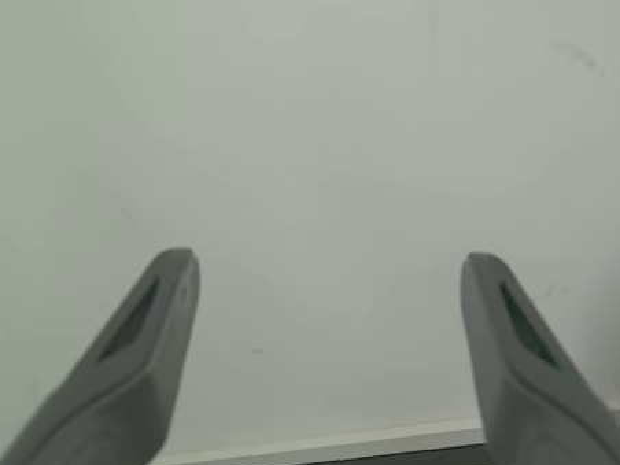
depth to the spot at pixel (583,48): 52.7 cm
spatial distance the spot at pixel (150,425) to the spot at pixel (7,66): 60.9 cm
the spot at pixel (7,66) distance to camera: 61.6 cm
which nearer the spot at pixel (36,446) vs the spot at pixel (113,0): The spot at pixel (36,446)
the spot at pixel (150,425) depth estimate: 9.0 cm
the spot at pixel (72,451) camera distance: 7.8 cm
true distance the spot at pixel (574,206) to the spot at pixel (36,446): 58.0 cm
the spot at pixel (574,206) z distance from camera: 59.1 cm
